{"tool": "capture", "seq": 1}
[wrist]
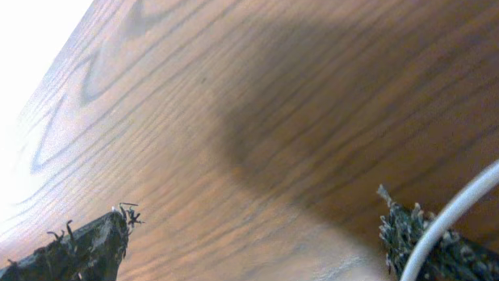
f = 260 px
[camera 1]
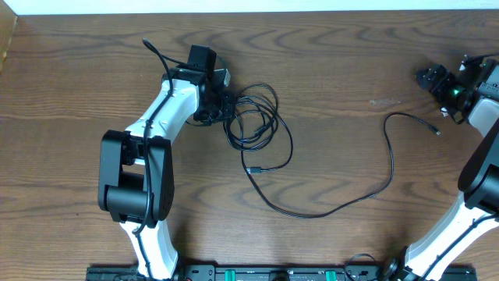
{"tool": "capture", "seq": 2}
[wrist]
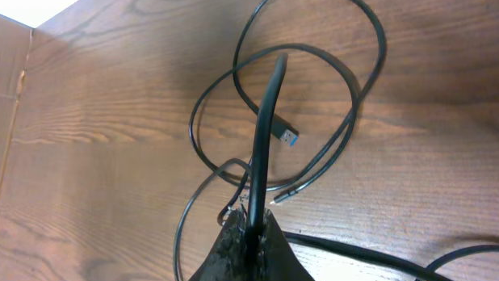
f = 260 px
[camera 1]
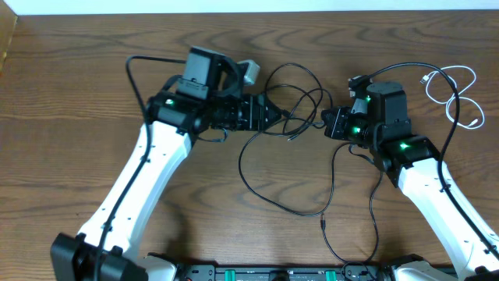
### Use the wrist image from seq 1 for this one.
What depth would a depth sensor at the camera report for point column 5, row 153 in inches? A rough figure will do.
Its depth is about 14 inches.

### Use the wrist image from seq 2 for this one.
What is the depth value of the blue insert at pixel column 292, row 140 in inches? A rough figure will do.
Approximately 10 inches.

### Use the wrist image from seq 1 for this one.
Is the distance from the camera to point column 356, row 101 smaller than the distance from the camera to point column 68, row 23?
yes

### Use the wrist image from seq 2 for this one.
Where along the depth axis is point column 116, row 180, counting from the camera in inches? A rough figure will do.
Looks like 16 inches.

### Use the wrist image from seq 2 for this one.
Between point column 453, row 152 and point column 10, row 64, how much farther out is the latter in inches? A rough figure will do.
21 inches behind.

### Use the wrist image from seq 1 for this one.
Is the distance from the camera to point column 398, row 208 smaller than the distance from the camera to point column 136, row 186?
yes

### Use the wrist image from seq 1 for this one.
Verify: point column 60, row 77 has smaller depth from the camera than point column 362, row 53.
no

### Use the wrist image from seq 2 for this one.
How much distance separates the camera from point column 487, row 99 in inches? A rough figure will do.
Approximately 7 inches.

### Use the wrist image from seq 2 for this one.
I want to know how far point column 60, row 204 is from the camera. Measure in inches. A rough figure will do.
It's roughly 20 inches from the lens.

